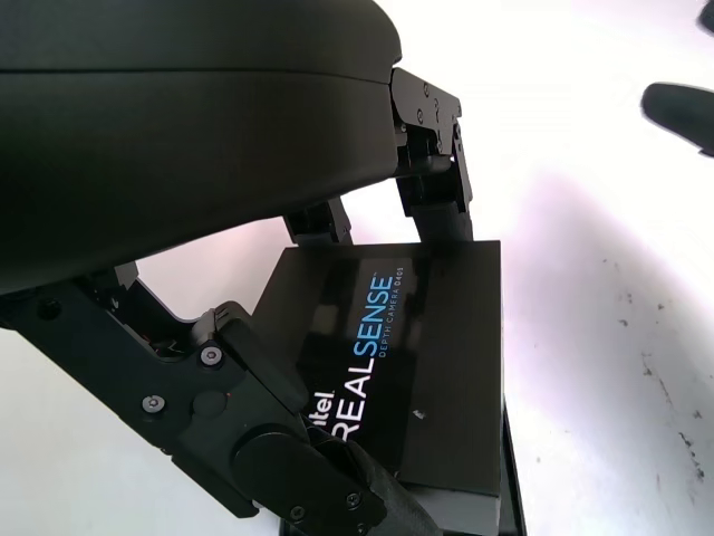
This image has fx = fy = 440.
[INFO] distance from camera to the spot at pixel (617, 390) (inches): 9.3
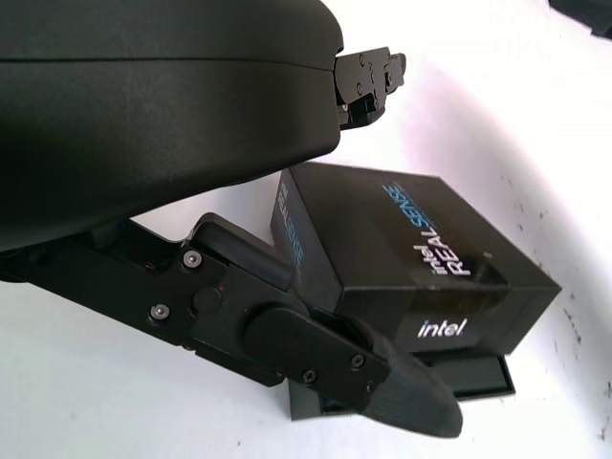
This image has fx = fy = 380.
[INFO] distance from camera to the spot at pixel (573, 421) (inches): 8.3
